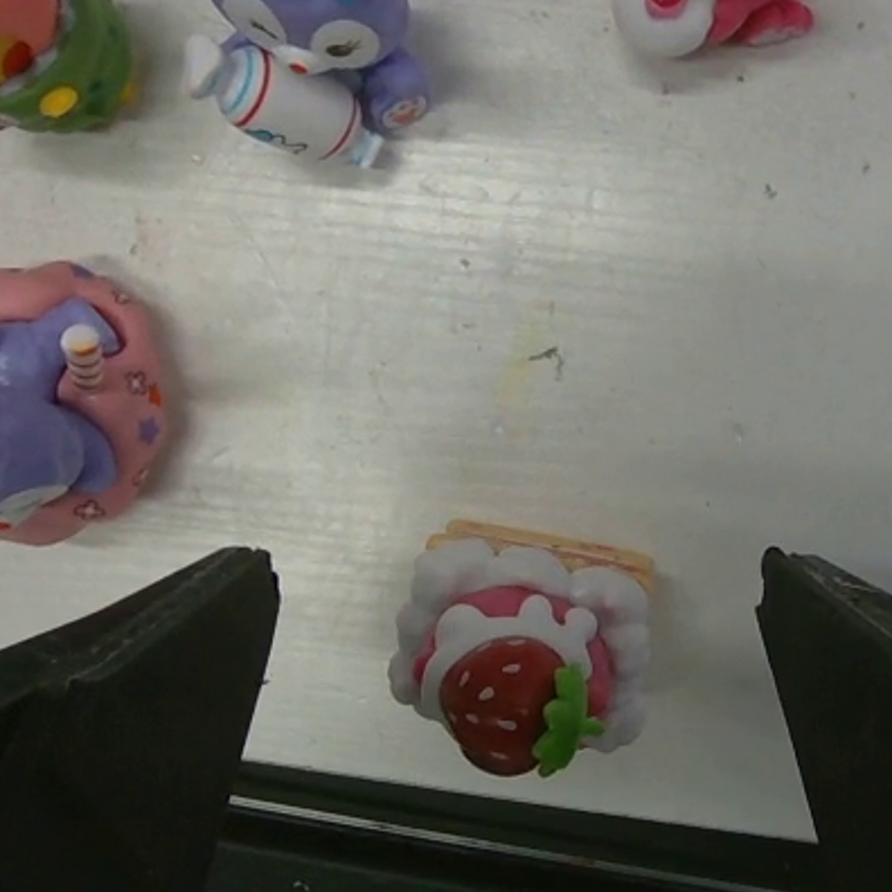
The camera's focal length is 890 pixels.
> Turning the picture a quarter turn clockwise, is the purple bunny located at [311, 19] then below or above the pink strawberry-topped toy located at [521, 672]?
above
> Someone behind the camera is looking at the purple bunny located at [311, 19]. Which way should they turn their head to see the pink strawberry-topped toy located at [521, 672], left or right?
right
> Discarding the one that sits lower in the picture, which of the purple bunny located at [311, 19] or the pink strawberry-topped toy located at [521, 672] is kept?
the purple bunny
